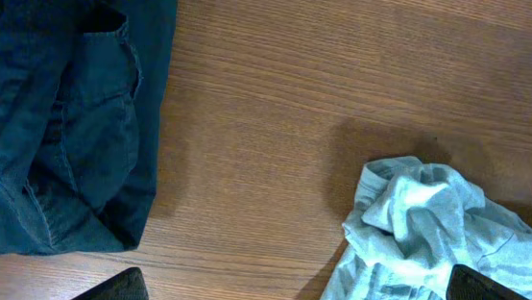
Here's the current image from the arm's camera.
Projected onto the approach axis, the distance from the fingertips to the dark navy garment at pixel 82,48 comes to 5.1 in.
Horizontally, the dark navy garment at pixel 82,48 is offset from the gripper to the left.
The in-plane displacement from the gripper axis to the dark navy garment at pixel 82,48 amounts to 5.2 in left and 2.3 in up.
